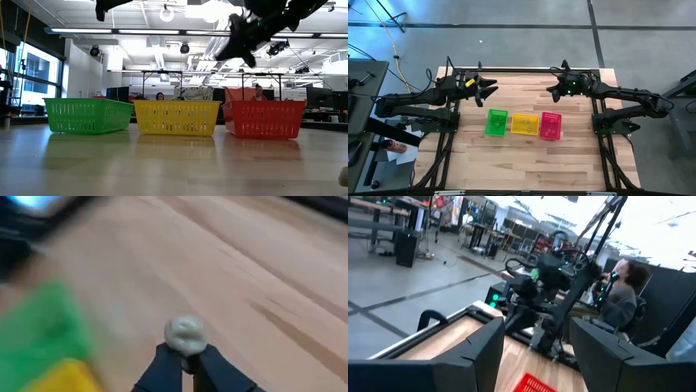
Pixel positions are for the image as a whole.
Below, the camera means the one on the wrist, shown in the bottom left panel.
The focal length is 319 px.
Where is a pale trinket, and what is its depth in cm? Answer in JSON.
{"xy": [186, 335], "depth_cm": 10.5}
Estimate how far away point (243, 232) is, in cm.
40.9
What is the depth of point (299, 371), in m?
0.285
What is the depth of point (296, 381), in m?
0.281
